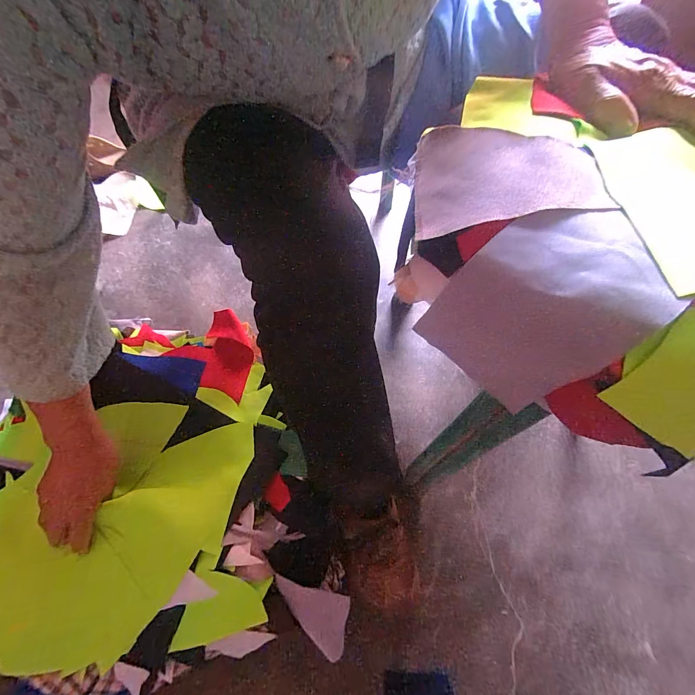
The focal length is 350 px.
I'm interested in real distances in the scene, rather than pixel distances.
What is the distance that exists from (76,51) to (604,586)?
78.3 cm

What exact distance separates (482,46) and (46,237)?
470mm

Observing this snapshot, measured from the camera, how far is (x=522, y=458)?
0.577m

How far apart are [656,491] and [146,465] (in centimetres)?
76.3

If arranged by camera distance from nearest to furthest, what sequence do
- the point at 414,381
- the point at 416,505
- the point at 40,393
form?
the point at 40,393 → the point at 416,505 → the point at 414,381

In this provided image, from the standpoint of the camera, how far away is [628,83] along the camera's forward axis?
25.3 centimetres

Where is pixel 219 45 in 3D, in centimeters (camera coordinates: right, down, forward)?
(-8.0, -18.9, 20.6)

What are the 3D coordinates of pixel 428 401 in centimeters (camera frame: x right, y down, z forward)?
(14.5, 9.5, 62.8)

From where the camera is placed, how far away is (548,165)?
8.70 inches

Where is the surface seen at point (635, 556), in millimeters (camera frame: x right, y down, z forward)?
(423, 304, 529)

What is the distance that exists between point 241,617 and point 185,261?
640 mm

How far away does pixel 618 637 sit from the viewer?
48.5 cm

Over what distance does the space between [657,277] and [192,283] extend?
72.8cm

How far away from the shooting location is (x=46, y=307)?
30.6cm

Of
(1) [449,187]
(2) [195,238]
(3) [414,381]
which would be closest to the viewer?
(1) [449,187]

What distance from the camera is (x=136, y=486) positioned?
448 mm

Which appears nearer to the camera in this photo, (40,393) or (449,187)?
(449,187)

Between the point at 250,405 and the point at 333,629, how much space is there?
0.299 metres

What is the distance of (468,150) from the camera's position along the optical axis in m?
0.251

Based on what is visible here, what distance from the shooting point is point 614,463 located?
0.581 metres

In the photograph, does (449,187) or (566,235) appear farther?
(449,187)

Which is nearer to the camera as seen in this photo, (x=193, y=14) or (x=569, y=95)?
(x=193, y=14)

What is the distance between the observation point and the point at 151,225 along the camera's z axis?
0.775 metres
